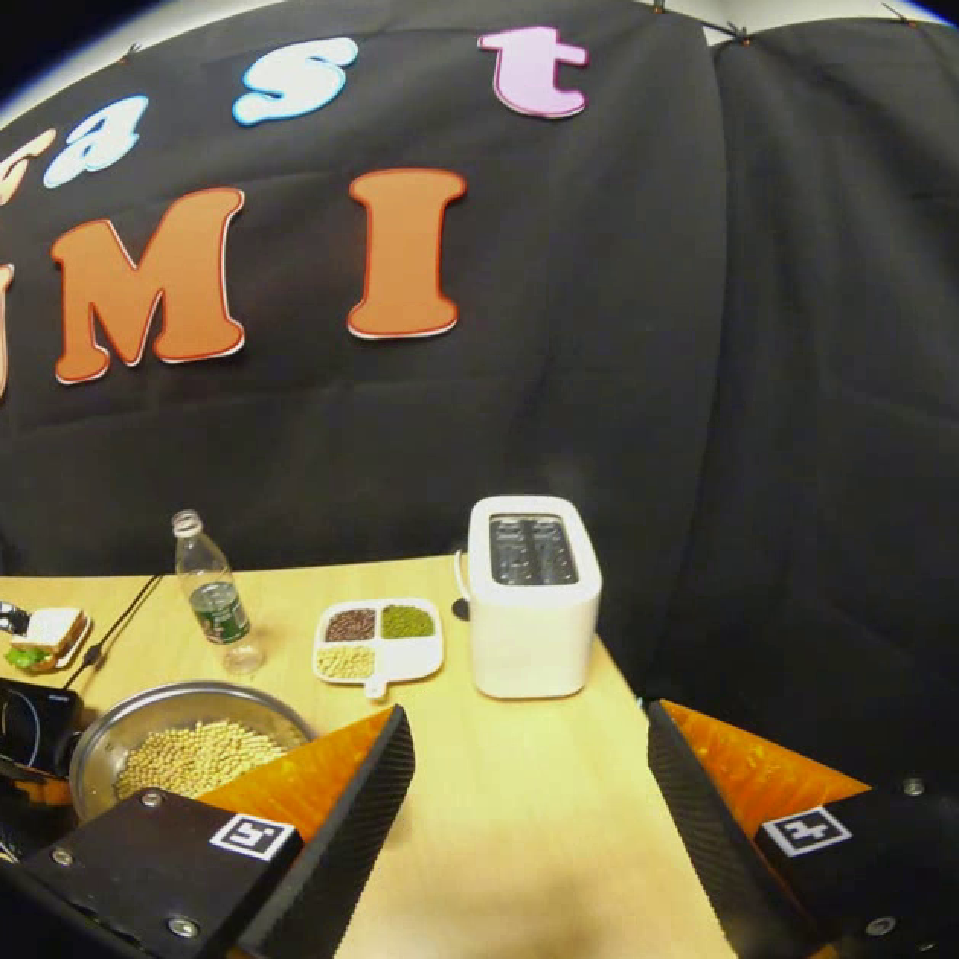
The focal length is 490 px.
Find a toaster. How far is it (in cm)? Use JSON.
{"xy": [532, 598], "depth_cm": 40.8}
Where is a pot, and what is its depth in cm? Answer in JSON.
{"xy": [191, 749], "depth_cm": 31.8}
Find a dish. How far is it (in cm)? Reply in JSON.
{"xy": [381, 642], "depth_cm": 53.9}
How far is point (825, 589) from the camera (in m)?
0.61
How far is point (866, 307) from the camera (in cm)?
48.0
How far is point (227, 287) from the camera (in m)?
0.50
